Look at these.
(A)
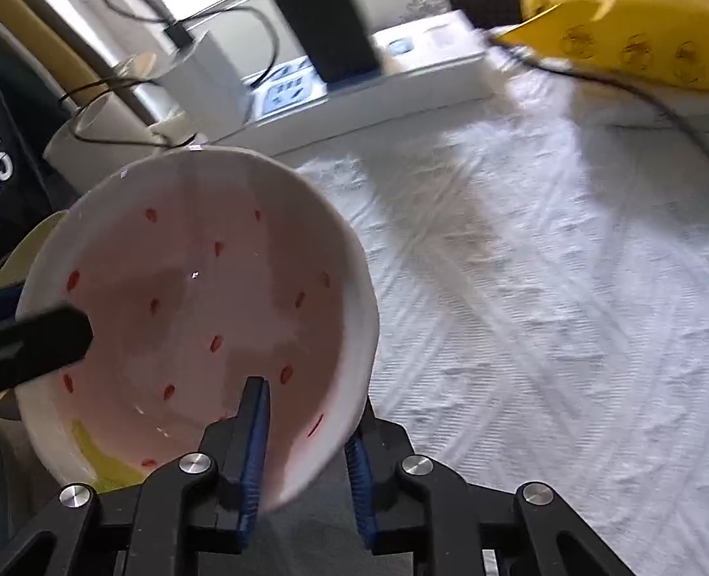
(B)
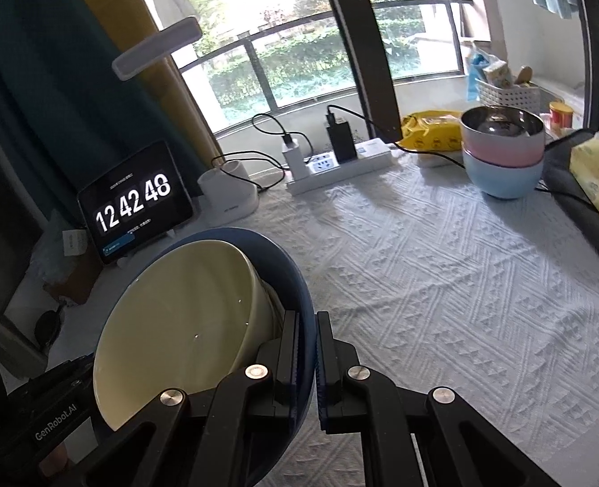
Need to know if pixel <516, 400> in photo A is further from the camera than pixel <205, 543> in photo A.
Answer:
yes
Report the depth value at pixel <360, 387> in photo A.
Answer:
Somewhere near 9.6 centimetres.
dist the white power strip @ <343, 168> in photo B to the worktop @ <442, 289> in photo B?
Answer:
Best guess: 26.7 centimetres.
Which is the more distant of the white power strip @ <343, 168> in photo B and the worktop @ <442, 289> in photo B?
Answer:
the white power strip
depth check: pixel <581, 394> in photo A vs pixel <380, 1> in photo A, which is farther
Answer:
Pixel <380, 1> in photo A, I'd say.
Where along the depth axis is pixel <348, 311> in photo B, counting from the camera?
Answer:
Maybe 26.8 centimetres.
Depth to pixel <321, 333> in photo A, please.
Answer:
13.4 centimetres, roughly.
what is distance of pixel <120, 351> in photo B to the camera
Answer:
It's about 14.0 centimetres away.
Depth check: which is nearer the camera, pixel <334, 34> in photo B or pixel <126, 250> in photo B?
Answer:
Looks like pixel <126, 250> in photo B.
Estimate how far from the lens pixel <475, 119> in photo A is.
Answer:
Pixel <475, 119> in photo A sits about 18.8 centimetres away.
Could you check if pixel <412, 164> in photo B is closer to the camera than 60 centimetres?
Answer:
yes
